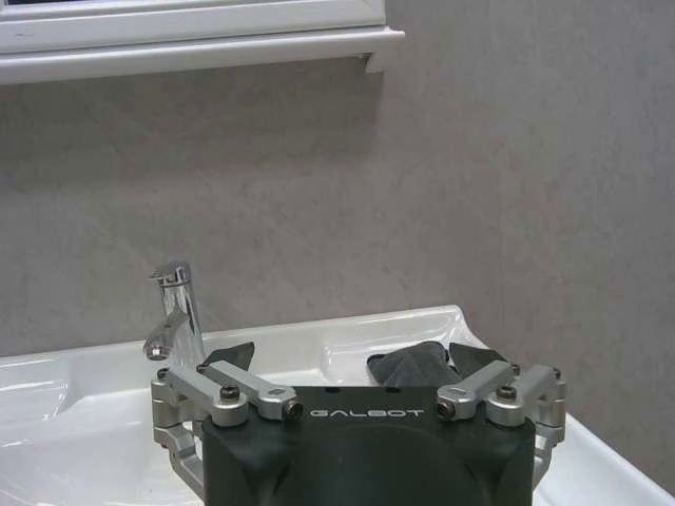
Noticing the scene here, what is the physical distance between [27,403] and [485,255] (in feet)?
2.327

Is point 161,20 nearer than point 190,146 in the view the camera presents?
Yes

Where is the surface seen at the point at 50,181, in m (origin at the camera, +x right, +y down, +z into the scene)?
(-0.411, -0.108, 0.593)

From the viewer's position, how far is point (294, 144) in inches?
24.07

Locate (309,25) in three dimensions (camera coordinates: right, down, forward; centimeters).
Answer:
(-2.8, -27.4, 48.5)

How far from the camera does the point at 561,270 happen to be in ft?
2.198

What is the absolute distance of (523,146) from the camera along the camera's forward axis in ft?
2.093

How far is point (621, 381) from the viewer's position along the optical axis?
704mm

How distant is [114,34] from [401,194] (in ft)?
1.392

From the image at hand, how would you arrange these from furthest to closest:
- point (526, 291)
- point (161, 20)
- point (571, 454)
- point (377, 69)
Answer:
point (526, 291)
point (377, 69)
point (161, 20)
point (571, 454)

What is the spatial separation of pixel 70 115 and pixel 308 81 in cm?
34.5

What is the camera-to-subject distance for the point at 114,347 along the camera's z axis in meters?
0.618

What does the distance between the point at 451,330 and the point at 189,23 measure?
536mm

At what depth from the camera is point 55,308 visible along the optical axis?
0.618 metres

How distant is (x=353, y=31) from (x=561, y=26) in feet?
1.158

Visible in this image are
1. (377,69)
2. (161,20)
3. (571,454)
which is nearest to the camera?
(571,454)

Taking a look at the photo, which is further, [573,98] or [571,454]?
[573,98]

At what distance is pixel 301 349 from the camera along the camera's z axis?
24.64 inches

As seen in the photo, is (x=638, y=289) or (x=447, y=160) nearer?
(x=447, y=160)

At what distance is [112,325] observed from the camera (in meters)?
0.627

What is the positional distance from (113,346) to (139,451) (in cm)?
17.5

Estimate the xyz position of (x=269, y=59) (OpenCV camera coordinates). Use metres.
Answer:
(-0.078, -0.242, 0.503)

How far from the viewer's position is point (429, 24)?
1.978 feet
